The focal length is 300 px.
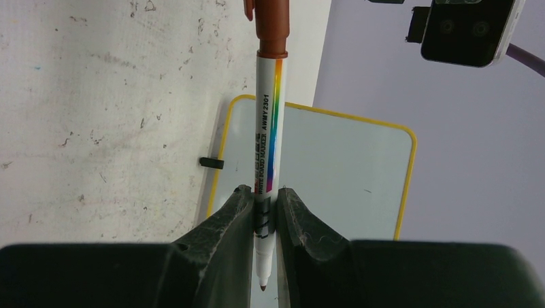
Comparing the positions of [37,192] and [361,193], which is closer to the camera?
[37,192]

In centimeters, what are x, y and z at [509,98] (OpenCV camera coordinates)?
(50.8, -12.0, 62.8)

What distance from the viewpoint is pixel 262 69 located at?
0.324 feet

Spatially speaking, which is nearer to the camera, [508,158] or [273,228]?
[273,228]

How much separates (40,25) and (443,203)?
760 millimetres

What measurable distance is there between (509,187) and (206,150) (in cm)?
63.5

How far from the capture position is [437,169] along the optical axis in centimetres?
68.3

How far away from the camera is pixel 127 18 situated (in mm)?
281

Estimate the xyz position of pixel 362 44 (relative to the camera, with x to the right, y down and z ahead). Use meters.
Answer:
(0.233, -0.285, 0.763)

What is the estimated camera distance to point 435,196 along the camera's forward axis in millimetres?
683

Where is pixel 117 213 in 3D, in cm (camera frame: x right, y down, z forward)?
(-16.7, 6.4, 31.5)

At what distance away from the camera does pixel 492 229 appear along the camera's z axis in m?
0.636

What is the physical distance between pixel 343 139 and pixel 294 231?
363mm

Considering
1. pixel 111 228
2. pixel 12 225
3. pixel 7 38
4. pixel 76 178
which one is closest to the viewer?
pixel 7 38

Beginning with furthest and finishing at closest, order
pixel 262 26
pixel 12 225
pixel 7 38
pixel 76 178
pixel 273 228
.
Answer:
pixel 76 178 > pixel 12 225 > pixel 7 38 > pixel 273 228 > pixel 262 26

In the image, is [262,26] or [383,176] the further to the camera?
[383,176]

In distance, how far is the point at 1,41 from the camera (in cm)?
20.2

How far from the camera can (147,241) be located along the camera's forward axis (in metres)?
0.361

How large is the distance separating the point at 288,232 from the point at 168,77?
0.308 metres

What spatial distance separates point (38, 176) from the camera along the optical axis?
24.0 cm

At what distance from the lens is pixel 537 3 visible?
23.94 inches

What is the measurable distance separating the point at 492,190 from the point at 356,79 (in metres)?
0.397

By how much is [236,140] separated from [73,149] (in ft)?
0.698
